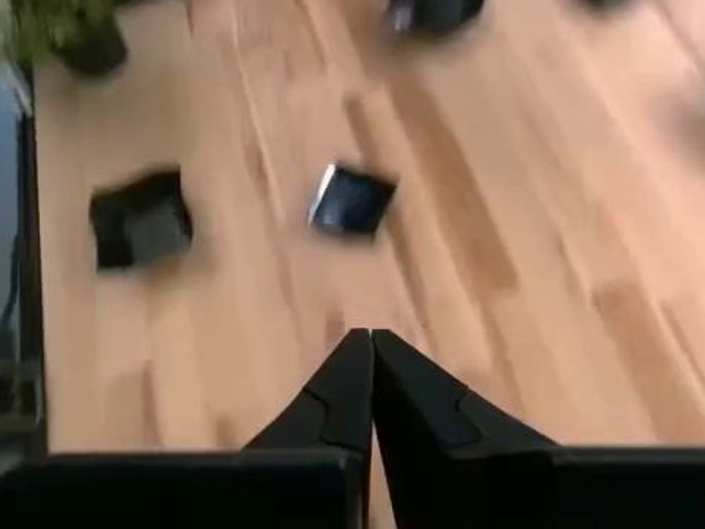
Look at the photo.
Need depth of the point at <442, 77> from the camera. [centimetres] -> 46.1 centimeters
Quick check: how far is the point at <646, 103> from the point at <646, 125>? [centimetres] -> 2.3 centimeters
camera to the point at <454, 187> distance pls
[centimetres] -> 41.8 centimeters
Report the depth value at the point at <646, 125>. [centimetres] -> 42.2 centimeters
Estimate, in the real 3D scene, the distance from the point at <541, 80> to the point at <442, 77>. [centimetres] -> 9.0 centimeters
